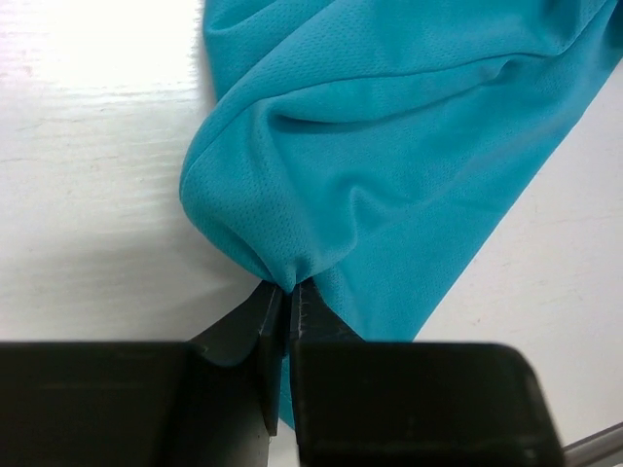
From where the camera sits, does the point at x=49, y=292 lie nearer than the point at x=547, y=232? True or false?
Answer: true
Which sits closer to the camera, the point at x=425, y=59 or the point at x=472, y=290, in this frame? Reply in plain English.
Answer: The point at x=425, y=59 is nearer the lens.
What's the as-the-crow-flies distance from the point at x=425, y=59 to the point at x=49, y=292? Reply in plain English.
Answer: 170 millimeters
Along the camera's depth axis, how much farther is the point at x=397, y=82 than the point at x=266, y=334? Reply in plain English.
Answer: Something like 67 millimeters.
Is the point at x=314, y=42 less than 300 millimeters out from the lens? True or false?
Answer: true
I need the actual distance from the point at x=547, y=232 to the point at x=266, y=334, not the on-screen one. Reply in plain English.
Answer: Looks like 200 millimeters.
